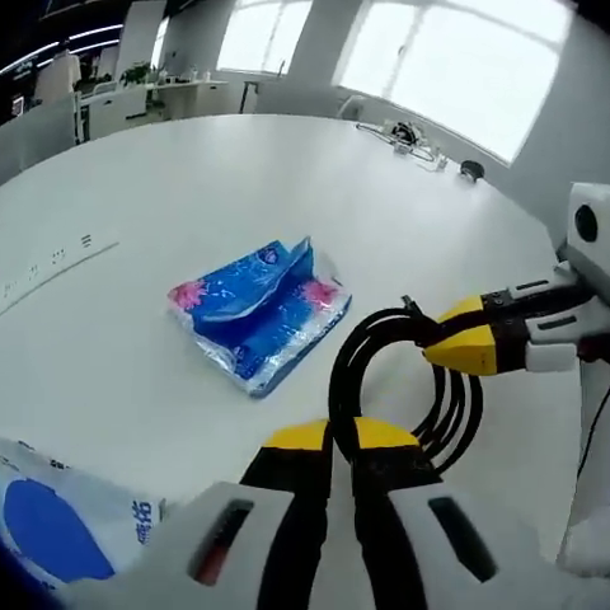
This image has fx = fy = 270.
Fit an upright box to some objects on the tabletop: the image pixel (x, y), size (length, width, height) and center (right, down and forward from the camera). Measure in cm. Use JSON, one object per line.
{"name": "blue plastic package", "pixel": [257, 315], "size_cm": [14.0, 11.0, 3.5], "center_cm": [-3.2, -1.0, 21.2]}

